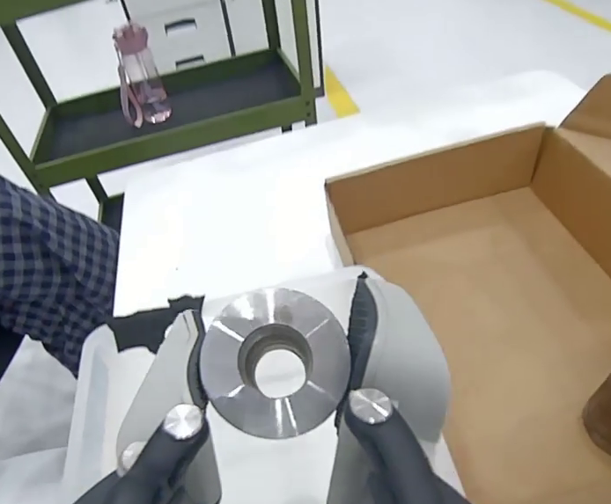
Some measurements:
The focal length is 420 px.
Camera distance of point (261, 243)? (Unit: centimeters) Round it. 45
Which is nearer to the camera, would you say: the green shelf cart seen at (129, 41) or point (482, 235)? point (482, 235)
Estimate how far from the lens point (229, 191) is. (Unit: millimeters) 523
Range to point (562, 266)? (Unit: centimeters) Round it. 36
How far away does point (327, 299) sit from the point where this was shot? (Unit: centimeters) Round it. 28
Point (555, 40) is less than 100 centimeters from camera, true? no
